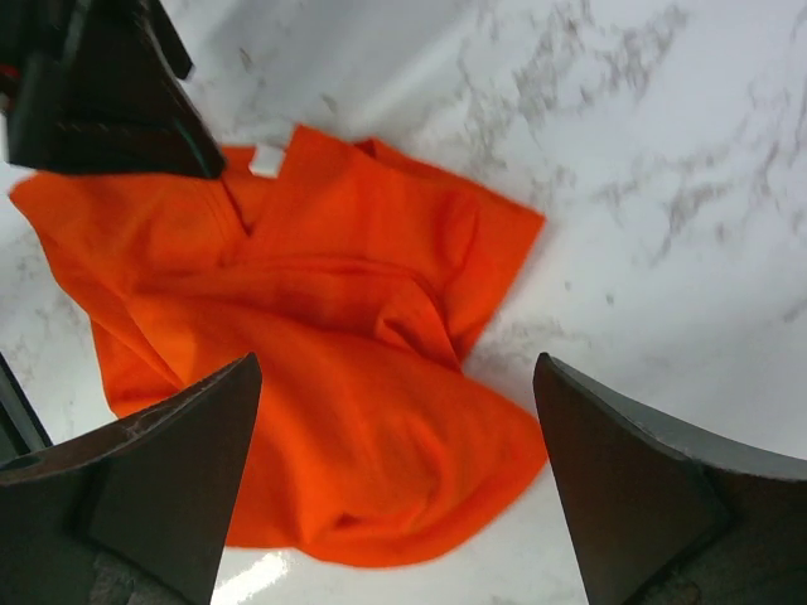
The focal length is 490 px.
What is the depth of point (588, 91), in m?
0.258
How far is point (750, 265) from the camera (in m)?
0.243
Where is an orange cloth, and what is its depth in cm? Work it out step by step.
Location: (359, 267)
Opposite edges: (272, 179), (340, 561)
Size in pixels = √((340 − 272)² + (561 − 179)²) = 388 px
True size ≈ 22.4 cm
Distance = focal length × true size ÷ size in pixels = 490 × 22.4 ÷ 388 = 28.3 cm
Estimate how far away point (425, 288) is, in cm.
25.8
